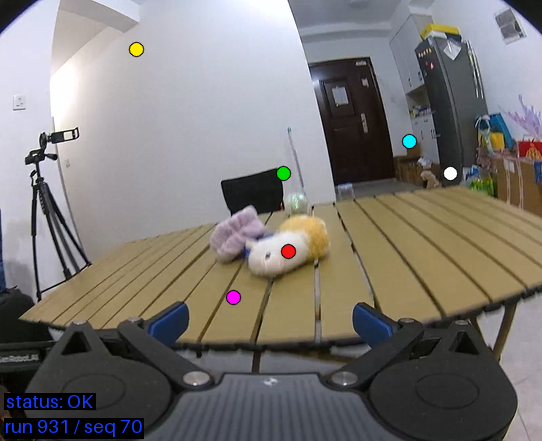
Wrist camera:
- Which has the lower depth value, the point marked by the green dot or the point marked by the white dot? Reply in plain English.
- Checking the point marked by the green dot against the point marked by the white dot, the one with less depth is the point marked by the green dot.
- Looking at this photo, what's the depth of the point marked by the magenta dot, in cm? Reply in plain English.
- From where the picture was taken, the point marked by the magenta dot is about 31.2 cm away.
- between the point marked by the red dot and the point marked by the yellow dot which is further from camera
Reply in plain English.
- Depth comparison of the point marked by the red dot and the point marked by the yellow dot: the farther is the point marked by the yellow dot.
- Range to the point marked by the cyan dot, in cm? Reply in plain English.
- The point marked by the cyan dot appears at a camera distance of 353.0 cm.
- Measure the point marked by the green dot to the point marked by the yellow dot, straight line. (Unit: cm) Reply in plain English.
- The estimated distance from the point marked by the yellow dot to the point marked by the green dot is 191.7 cm.
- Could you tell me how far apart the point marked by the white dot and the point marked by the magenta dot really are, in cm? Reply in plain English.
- The vector from the point marked by the white dot to the point marked by the magenta dot has a length of 298.1 cm.
